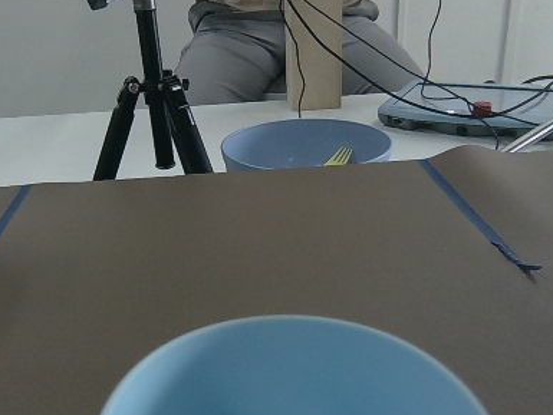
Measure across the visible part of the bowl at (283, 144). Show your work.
Real size ~ 19.7 cm
Edges: (221, 149), (389, 136)
Size in the image = sqrt((389 - 221)**2 + (149 - 136)**2) = 169 px
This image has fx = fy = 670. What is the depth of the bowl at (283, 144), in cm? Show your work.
Distance from the camera = focal length * real size / size in the image = 670 * 19.7 / 169 = 78.1 cm
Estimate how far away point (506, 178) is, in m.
0.618
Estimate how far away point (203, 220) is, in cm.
57.1
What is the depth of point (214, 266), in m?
0.496
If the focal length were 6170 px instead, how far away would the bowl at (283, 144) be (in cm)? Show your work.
Distance from the camera = focal length * real size / size in the image = 6170 * 19.7 / 169 = 719.2 cm
